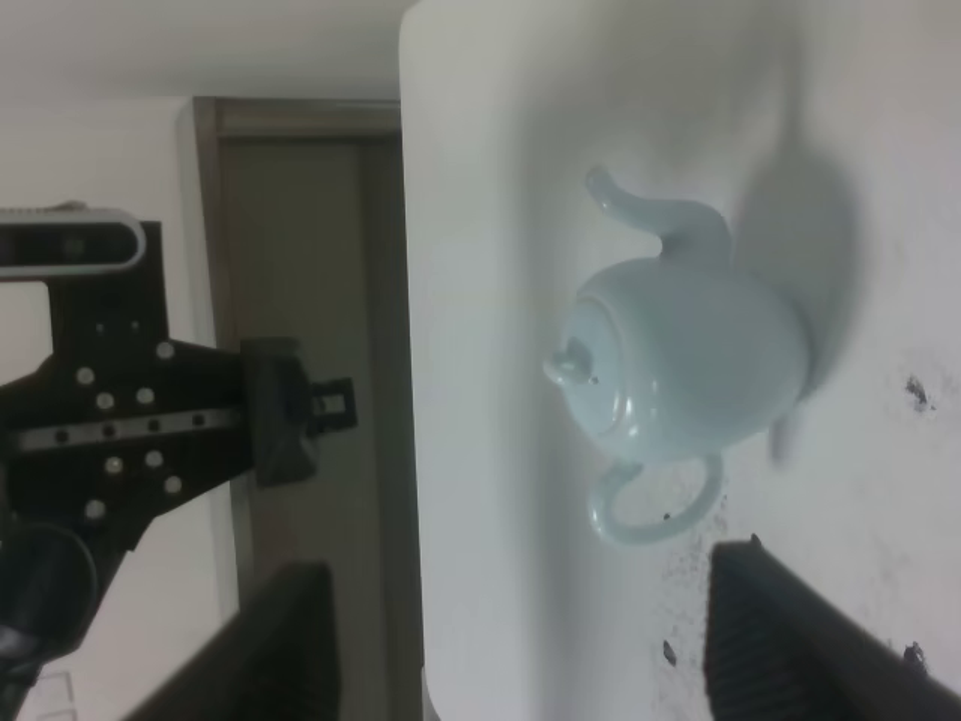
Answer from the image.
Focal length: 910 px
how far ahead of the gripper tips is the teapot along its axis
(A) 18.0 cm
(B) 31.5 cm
(A)
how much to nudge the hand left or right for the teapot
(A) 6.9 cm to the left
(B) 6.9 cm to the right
(B)
